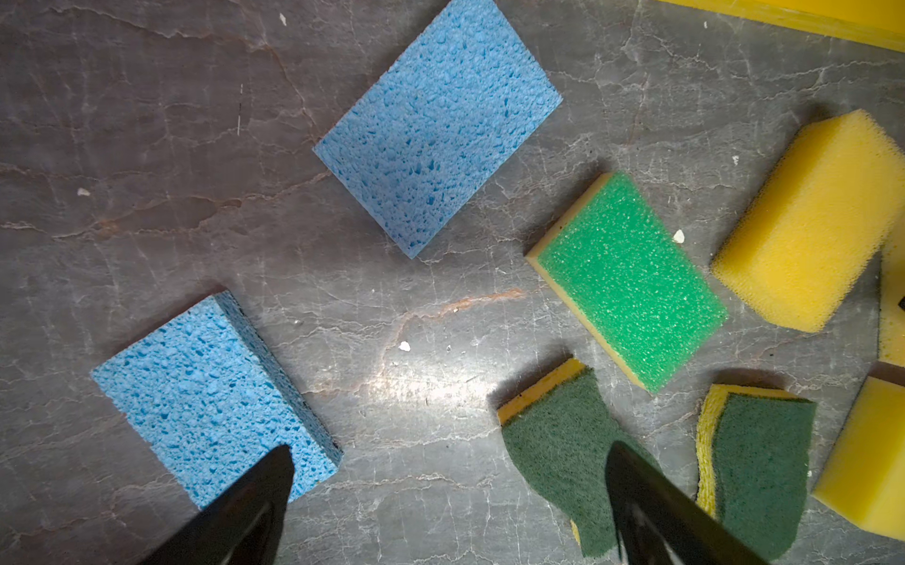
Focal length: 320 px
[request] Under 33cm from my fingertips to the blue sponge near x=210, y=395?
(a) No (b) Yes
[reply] b
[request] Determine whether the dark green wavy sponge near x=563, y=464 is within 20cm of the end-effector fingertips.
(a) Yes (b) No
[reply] a
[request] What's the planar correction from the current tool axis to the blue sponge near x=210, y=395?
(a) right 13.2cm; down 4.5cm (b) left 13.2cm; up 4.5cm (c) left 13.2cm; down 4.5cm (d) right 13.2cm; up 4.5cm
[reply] c
